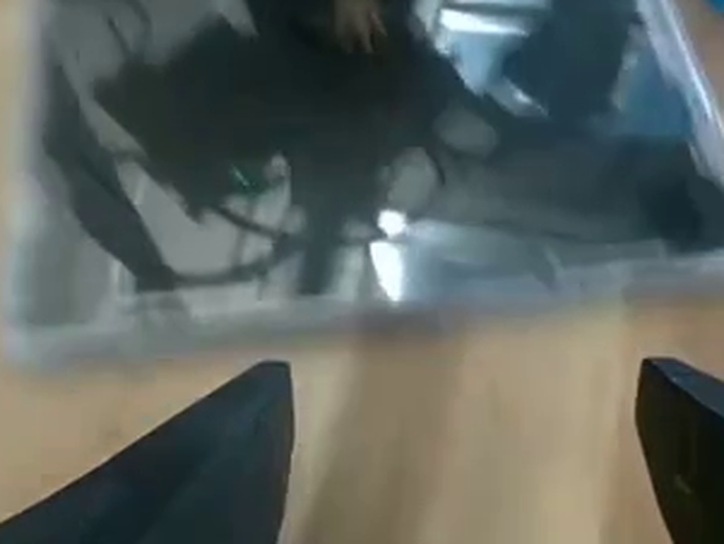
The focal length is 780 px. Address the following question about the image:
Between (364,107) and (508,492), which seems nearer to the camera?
(508,492)

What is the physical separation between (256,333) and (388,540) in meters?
0.038

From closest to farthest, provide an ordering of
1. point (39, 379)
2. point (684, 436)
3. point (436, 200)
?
point (684, 436)
point (39, 379)
point (436, 200)

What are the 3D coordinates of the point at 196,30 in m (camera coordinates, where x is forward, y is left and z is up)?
(0.157, 0.033, 0.049)

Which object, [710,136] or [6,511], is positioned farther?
[710,136]

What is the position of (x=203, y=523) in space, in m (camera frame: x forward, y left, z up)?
(0.073, 0.015, -0.023)

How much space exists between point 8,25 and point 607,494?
5.52 inches

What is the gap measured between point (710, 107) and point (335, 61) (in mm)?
78

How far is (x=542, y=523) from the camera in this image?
0.117 meters

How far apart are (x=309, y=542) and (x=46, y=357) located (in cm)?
4.8

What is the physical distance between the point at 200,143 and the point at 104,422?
5.5 centimetres

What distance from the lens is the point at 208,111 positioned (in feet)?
0.485

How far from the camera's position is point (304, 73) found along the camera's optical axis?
15.3cm

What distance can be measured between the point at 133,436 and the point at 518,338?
0.063 meters

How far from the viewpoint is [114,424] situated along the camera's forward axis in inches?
4.47

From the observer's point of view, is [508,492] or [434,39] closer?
[508,492]

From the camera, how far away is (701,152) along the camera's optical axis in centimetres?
15.1

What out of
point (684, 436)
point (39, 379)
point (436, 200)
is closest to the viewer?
point (684, 436)

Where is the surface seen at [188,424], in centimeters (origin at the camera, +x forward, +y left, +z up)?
(8.5, 1.8, -1.6)

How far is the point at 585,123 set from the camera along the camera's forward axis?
15.3 centimetres

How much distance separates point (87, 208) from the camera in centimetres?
13.7

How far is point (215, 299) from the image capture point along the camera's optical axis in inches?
5.13

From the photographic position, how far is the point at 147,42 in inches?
6.09
